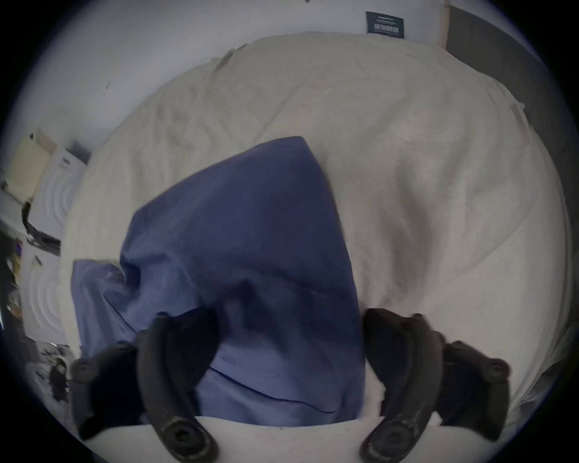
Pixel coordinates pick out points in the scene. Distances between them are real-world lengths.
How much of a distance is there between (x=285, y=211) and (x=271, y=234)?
1.5cm

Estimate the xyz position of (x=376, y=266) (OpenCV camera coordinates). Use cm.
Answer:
(5.1, 2.1, 9.1)

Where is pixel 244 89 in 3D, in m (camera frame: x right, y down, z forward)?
(-0.061, -0.192, 0.173)

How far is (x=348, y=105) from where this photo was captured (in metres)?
0.128

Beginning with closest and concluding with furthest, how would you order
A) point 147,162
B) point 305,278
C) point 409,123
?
1. point 305,278
2. point 409,123
3. point 147,162

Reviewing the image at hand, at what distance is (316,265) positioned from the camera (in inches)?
3.44

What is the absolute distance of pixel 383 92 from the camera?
128mm

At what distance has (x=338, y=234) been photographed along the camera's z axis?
0.092 metres

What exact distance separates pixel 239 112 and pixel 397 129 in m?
0.158

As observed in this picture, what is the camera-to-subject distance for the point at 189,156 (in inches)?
5.76

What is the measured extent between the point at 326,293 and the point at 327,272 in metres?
0.011

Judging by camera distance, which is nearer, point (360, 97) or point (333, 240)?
point (333, 240)

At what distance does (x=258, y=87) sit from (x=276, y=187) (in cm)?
17.9

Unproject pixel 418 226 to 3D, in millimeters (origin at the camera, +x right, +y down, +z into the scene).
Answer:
(81, -3, 88)

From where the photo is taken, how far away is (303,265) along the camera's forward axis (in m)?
0.088

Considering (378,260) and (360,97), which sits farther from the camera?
(360,97)

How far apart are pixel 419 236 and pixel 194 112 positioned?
0.287m

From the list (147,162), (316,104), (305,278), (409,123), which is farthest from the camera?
(147,162)

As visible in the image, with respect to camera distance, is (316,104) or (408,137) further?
(316,104)

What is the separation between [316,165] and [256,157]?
3.9cm

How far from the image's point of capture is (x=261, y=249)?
0.300 feet

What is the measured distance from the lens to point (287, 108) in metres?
0.141

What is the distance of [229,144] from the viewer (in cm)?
13.9
